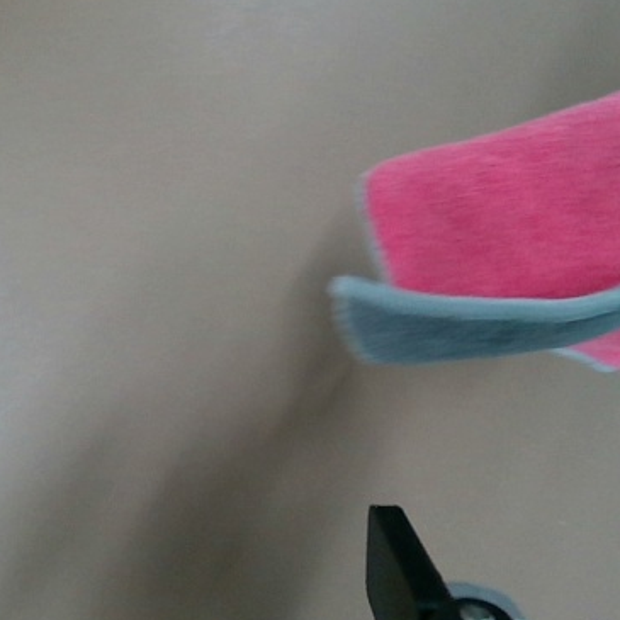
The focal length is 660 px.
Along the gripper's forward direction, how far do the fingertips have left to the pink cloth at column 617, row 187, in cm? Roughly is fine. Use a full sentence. The along-axis distance from the fingertips to the pink cloth at column 617, row 187 works out to 1 centimeter.
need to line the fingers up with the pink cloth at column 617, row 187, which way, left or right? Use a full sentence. Relative to the end effector, the pink cloth at column 617, row 187 falls on the right.
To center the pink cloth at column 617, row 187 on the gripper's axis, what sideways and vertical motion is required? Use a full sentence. The in-plane displacement from the gripper axis to the pink cloth at column 617, row 187 amounts to 11.2 cm right and 8.3 cm up.
